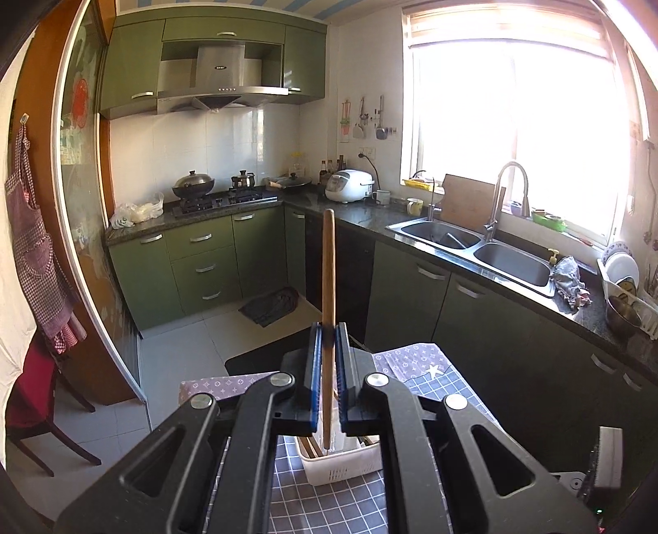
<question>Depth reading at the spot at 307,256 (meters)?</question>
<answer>Approx. 1.72 metres.</answer>
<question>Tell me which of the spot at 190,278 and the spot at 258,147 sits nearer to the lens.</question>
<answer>The spot at 190,278.</answer>
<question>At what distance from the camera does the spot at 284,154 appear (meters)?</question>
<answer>Approx. 2.19 metres.</answer>
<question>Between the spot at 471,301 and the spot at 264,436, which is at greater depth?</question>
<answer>The spot at 471,301.</answer>
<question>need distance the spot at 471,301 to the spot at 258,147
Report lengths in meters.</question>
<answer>Approx. 2.04 metres.</answer>
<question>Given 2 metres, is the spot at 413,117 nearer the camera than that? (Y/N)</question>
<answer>Y.</answer>
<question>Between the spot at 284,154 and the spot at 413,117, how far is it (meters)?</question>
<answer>Approx. 1.25 metres.</answer>
